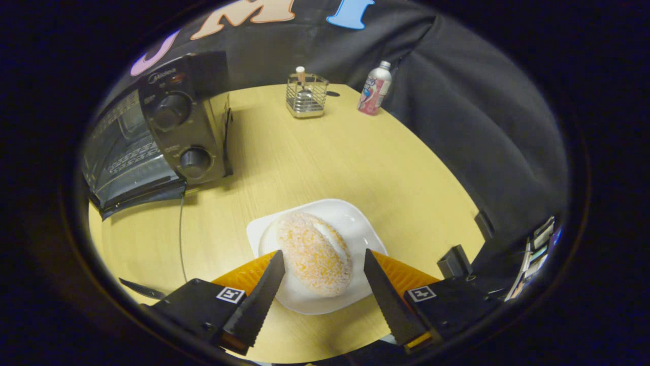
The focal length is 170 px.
(1) Distance of the spot at (419, 166) from camera < 20 inches?
A) Yes
B) No
Solution: A
(2) Distance of the spot at (356, 133) from camera < 7 inches?
A) Yes
B) No
Solution: B
(3) Distance of the spot at (399, 268) from camera < 1.8 inches?
A) Yes
B) No
Solution: B
(4) Distance of the spot at (190, 165) from camera < 8 inches?
A) No
B) Yes
Solution: B
(5) Distance of the spot at (244, 136) from camera < 30 inches?
A) No
B) Yes
Solution: B
(6) Distance of the spot at (366, 66) from camera < 40 inches?
A) Yes
B) No
Solution: A
(7) Guess how far the spot at (430, 198) is from the lens.
A) 6.8 inches
B) 10.4 inches
C) 16.0 inches
Solution: B
